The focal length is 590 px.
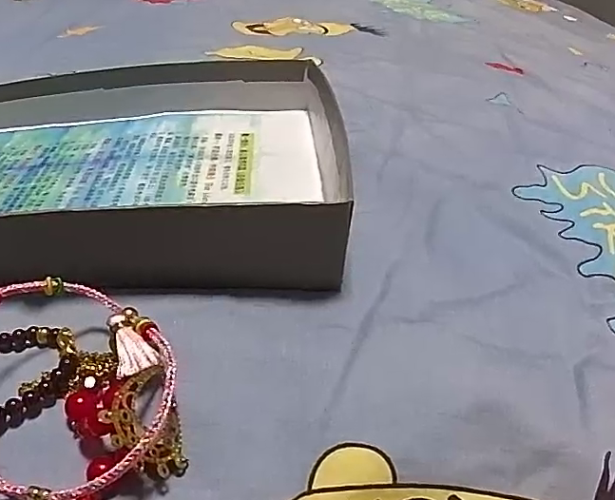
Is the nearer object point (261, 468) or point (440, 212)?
point (261, 468)

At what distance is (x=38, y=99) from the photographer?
0.352 metres

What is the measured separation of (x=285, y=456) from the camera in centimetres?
15.3

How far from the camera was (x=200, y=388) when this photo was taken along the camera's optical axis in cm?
17.1

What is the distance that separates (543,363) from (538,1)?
0.989 metres

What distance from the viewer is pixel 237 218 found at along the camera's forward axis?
0.642 ft

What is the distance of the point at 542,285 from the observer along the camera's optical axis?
0.241 meters

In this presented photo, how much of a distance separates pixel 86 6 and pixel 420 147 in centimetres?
60.5

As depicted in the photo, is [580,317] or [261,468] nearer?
[261,468]

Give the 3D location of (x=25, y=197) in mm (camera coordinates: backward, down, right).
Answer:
(-277, -31, -142)

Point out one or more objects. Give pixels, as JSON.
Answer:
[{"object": "pink cord bracelet", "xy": [59, 394]}]

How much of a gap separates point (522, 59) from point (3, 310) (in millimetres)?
556

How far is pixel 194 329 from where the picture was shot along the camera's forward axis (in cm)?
19.2

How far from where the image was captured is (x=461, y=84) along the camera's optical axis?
463 millimetres

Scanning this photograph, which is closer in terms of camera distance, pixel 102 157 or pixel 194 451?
pixel 194 451

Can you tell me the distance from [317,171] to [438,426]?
16.5 centimetres

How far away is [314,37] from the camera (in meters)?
0.558

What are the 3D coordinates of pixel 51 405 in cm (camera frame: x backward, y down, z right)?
(-15.9, 4.6, -7.6)
